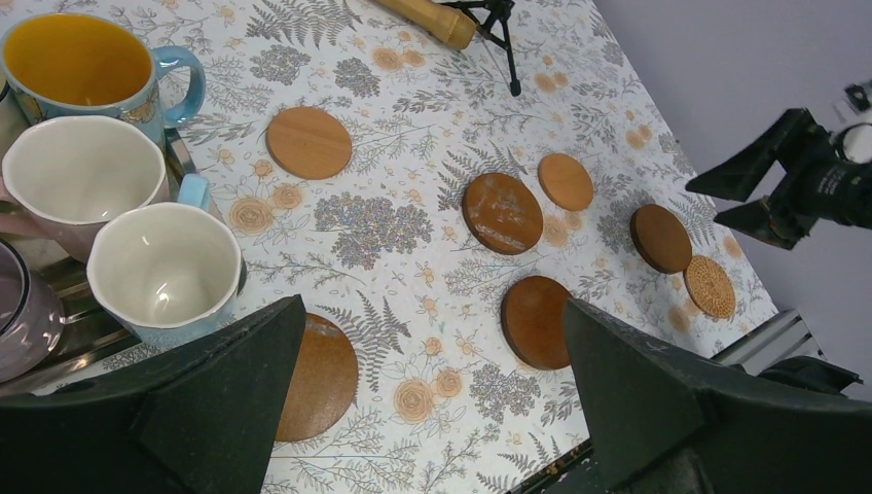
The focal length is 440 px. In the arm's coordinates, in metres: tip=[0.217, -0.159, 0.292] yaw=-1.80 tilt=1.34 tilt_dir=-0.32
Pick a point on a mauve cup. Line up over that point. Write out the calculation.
Mauve cup: at (31, 309)
Spot straight below the gripper: (308, 402)
Error right in the picture ≈ -0.184 m
Error up in the picture ≈ 0.037 m
Picture right, in the arm's axes = (cos(yaw), sin(yaw)) = (cos(-1.80), sin(-1.80)) = (-0.227, -0.974)
Picture up, in the arm's axes = (-sin(yaw), cos(yaw)) = (0.974, -0.227)
Move = error right * picture right + error up * picture up = -0.184 * (-0.227, -0.974) + 0.037 * (0.974, -0.227) = (0.078, 0.171) m
New position = tip + move = (0.217, -0.159) + (0.078, 0.171) = (0.295, 0.012) m
Distance to move = sqrt(0.078^2 + 0.171^2) = 0.188 m
Already lined up (within 0.02 m)? 0.188 >= 0.02, so no
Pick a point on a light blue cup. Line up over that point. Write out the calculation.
Light blue cup: at (165, 259)
Spot straight below the gripper: (308, 402)
Error right in the picture ≈ -0.120 m
Error up in the picture ≈ 0.079 m
Picture right, in the arm's axes = (cos(yaw), sin(yaw)) = (cos(-1.80), sin(-1.80)) = (-0.227, -0.974)
Picture up, in the arm's axes = (-sin(yaw), cos(yaw)) = (0.974, -0.227)
Move = error right * picture right + error up * picture up = -0.120 * (-0.227, -0.974) + 0.079 * (0.974, -0.227) = (0.104, 0.099) m
New position = tip + move = (0.217, -0.159) + (0.104, 0.099) = (0.321, -0.060) m
Distance to move = sqrt(0.104^2 + 0.099^2) = 0.144 m
Already lined up (within 0.02 m)? 0.144 >= 0.02, so no
